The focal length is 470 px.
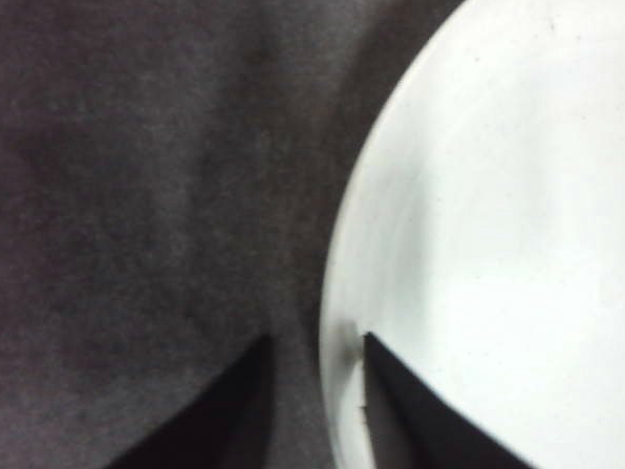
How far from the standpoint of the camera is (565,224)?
14.3 centimetres

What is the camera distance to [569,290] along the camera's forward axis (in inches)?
5.77

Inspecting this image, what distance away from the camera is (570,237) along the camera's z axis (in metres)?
0.144

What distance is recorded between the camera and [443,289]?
0.433ft

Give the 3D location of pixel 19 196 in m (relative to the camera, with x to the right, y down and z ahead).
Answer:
(-0.069, -0.009, 0.113)

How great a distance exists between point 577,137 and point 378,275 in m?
0.076

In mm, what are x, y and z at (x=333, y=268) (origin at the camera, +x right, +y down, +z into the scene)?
(5, 8, 109)

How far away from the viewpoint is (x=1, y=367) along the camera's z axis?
0.117 m

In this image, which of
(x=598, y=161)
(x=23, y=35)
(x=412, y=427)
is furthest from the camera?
(x=598, y=161)

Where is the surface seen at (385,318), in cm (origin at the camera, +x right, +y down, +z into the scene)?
(1.9, 2.2, 12.3)

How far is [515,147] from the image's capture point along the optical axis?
0.134m

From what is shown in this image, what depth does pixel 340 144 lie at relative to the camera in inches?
5.02

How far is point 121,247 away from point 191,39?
0.054 meters

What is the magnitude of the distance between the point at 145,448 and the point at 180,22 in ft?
0.308

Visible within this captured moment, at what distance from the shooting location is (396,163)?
11.8 centimetres

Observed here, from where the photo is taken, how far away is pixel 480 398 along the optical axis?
0.144 metres

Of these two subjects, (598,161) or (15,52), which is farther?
(598,161)

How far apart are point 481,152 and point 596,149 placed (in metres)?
0.040

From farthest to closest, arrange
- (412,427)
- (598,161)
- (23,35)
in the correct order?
(598,161) > (23,35) > (412,427)

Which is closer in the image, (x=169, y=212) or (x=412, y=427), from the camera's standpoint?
(x=412, y=427)
